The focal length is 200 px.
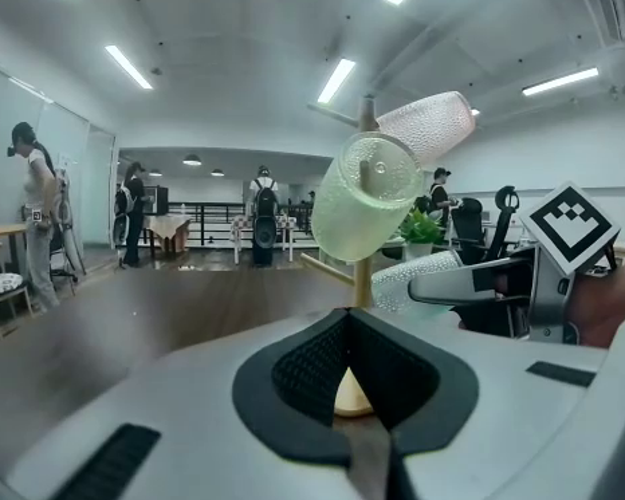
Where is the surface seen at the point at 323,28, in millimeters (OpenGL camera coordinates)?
(40, 3121, -1851)

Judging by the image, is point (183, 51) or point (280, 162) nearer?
point (183, 51)

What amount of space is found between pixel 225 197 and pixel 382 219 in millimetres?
6330

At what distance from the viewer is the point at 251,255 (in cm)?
373.2

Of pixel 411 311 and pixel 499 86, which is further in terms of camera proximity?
pixel 499 86

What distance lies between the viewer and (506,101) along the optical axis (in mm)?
2199

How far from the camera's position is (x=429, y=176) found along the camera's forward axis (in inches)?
192.35

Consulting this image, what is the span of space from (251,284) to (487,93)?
4861mm

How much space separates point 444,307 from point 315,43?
3.813 metres

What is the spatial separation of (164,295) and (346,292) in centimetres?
44.1

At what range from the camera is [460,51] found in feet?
5.255

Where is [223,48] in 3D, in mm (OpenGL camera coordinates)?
(-1652, 3220, -2273)

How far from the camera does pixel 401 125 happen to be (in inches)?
6.52

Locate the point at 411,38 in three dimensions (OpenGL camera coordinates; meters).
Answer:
(1.348, 3.034, -1.712)

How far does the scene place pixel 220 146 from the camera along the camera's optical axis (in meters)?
3.712

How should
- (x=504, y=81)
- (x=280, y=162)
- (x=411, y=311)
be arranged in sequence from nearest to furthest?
(x=411, y=311) → (x=504, y=81) → (x=280, y=162)

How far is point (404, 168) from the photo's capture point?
10.7 cm

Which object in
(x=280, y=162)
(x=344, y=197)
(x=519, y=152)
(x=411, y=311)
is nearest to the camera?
(x=344, y=197)

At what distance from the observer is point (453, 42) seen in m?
1.484

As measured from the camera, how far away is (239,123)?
3653 millimetres

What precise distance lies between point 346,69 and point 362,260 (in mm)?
2835

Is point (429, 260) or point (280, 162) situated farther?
point (280, 162)

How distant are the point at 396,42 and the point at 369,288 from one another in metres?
3.697
